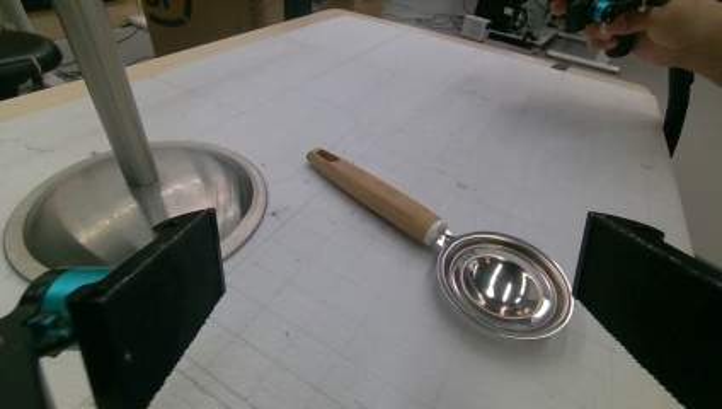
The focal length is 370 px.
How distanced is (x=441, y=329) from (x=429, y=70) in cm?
38.7

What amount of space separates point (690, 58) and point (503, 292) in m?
0.327

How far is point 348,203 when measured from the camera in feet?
0.861

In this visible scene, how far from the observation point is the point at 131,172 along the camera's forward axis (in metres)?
0.220

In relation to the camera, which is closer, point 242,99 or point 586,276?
point 586,276

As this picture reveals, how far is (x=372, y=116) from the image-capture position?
1.211 ft

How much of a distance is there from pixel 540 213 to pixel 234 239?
219mm

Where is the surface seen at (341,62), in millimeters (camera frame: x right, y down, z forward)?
(-26, -186, 481)

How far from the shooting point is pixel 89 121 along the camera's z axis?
12.18 inches

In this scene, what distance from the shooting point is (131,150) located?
0.211 meters

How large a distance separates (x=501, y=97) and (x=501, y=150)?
0.131 meters

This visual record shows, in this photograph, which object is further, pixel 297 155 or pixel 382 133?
pixel 382 133

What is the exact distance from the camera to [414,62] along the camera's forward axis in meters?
0.511

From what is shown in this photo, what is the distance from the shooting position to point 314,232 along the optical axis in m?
0.237

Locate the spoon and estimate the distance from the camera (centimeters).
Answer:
(452, 247), 22.4 centimeters

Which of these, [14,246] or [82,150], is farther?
[82,150]

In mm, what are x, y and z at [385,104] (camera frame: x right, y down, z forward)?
(26, -107, 395)

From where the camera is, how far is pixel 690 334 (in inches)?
2.52
